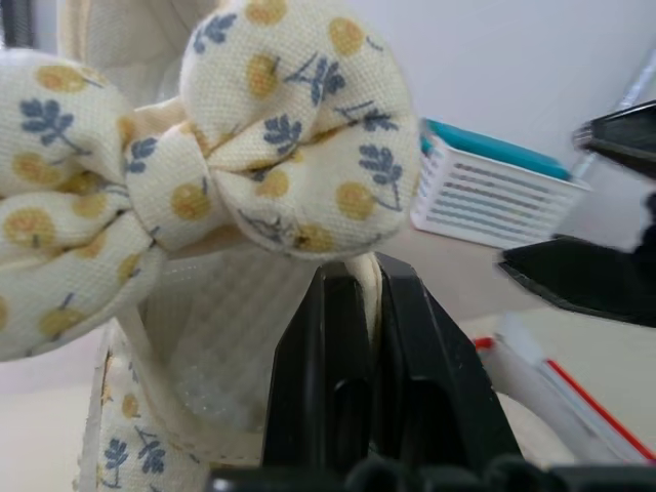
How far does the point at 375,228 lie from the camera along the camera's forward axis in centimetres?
6.0

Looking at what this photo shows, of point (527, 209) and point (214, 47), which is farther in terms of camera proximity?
point (527, 209)

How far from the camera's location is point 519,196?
55.9 cm

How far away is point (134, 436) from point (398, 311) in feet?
0.249

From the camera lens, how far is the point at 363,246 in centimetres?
6.1

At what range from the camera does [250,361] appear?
11.6 cm

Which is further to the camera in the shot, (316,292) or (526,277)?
(526,277)

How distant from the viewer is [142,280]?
0.201ft

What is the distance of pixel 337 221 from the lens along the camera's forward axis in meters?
0.058

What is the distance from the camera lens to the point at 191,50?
0.181 feet

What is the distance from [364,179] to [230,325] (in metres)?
0.076

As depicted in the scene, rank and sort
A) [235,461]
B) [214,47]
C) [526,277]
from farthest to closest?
[526,277], [235,461], [214,47]

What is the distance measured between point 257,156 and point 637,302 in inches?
6.86

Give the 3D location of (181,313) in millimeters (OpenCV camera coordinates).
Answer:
(-43, 19, 115)

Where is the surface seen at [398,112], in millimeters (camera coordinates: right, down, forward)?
(10, -20, 59)

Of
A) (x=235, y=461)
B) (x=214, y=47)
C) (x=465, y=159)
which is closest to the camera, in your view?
(x=214, y=47)

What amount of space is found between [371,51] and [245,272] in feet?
0.273

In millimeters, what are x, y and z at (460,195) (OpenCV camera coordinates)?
(182, -73, 560)

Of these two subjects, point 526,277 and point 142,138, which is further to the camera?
point 526,277

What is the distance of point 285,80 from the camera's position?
0.182ft

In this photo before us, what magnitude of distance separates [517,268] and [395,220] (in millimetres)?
130

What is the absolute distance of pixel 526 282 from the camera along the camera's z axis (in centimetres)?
16.9

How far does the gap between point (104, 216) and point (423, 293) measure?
52mm
